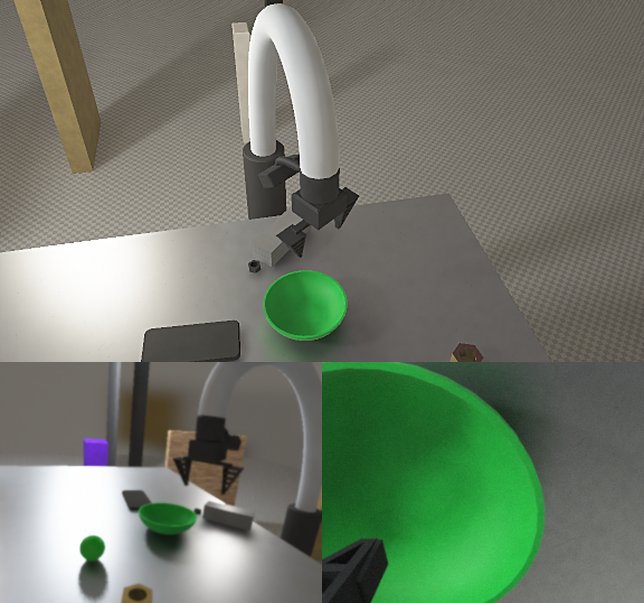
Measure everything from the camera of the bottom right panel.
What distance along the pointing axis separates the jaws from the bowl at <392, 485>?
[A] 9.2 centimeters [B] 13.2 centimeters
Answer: [A] 9.2 centimeters
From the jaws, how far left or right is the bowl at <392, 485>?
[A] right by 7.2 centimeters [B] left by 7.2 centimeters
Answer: [B] left by 7.2 centimeters
